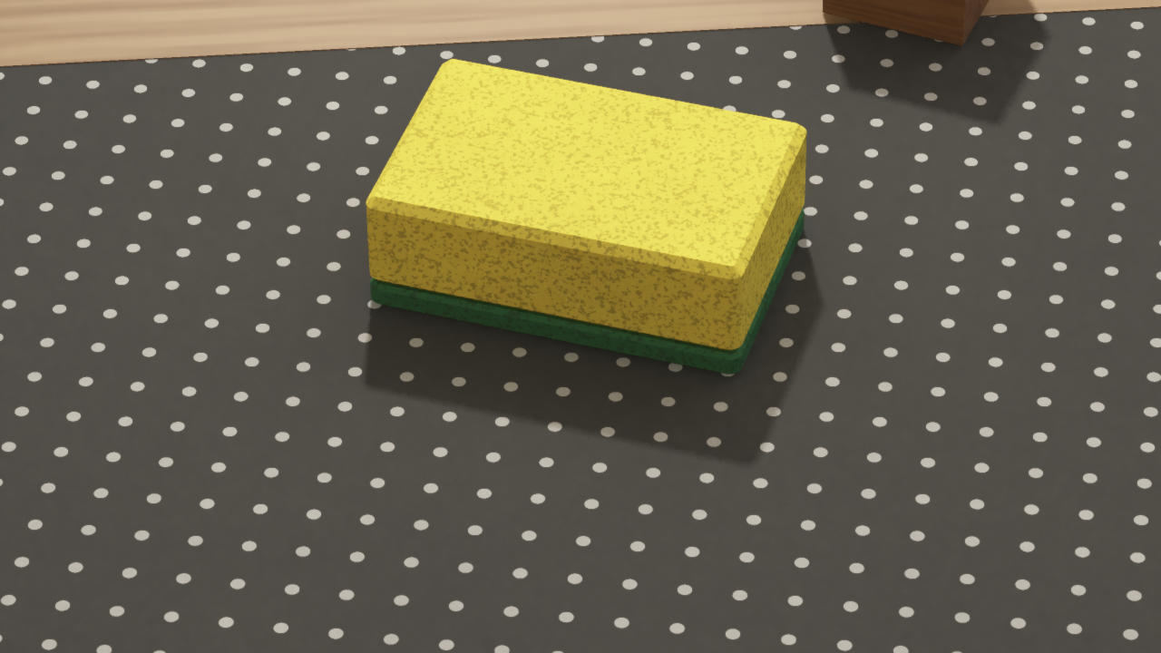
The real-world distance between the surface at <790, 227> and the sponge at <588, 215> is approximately 5.2 cm.
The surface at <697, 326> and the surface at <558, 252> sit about 3.4 cm from each other.
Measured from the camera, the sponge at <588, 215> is 99.5 cm away.
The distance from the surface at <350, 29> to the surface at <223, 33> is 3.0 cm.
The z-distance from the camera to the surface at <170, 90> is 107.9 cm.
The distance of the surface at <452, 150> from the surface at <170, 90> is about 9.6 cm.
